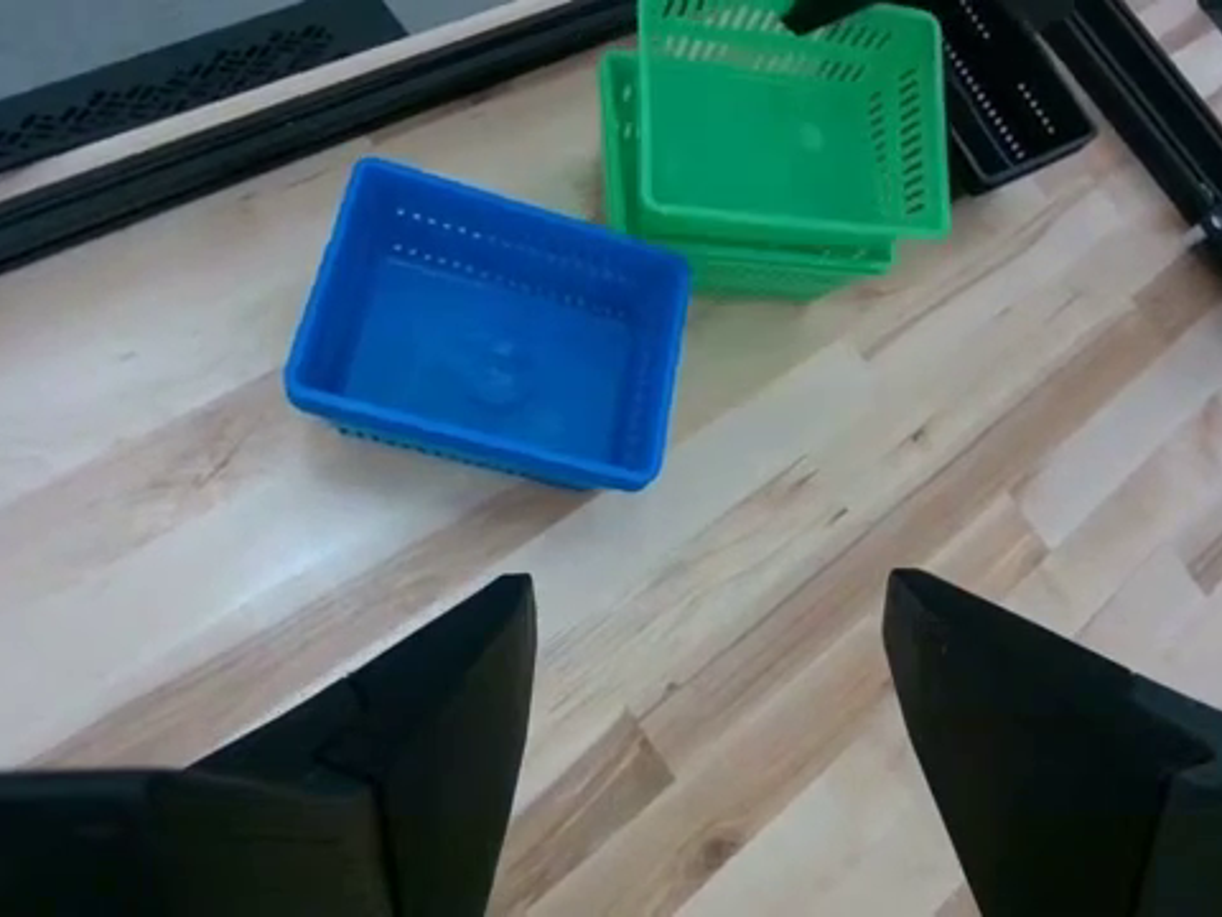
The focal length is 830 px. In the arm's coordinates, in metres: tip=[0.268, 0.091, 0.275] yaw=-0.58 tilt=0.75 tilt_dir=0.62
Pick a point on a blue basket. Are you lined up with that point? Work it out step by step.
Blue basket: at (487, 332)
Where the gripper would land if lowered straight down: (452, 711)
Gap right in the image ≈ 0.001 m
Gap up in the image ≈ 0.180 m
Image right, in the arm's axes = (cos(yaw), sin(yaw)) = (cos(-0.58), sin(-0.58)) = (0.836, -0.548)
Image up, in the arm's axes = (-sin(yaw), cos(yaw)) = (0.548, 0.836)
Move = gap right * image right + gap up * image up = 0.001 * (0.836, -0.548) + 0.180 * (0.548, 0.836) = (0.099, 0.150) m
Goal = tip + move = (0.268, 0.091) + (0.099, 0.150) = (0.367, 0.241) m
Distance to move = sqrt(0.099^2 + 0.150^2) = 0.180 m
Lined up (within 0.02 m)? 0.180 >= 0.02, so no
